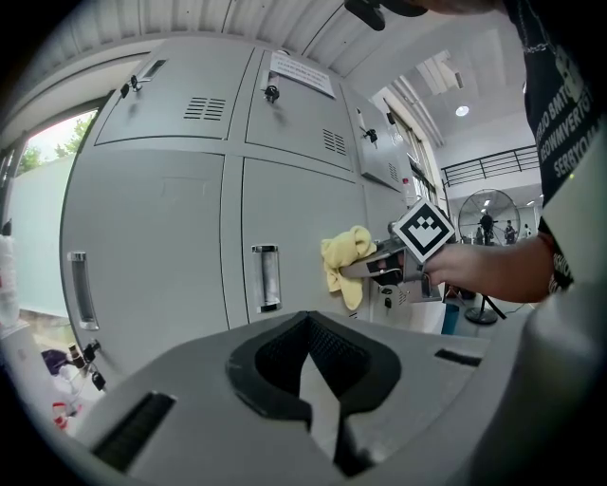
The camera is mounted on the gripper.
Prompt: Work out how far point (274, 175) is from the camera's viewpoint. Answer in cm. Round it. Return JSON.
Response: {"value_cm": 23}

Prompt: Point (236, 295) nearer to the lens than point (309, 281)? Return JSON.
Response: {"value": true}

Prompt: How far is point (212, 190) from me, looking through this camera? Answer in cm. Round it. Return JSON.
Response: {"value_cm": 18}

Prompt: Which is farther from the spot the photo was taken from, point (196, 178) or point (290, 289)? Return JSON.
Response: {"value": "point (290, 289)"}

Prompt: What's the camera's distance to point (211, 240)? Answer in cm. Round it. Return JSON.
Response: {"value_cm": 18}

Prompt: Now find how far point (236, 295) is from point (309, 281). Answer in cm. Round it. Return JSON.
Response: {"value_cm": 13}

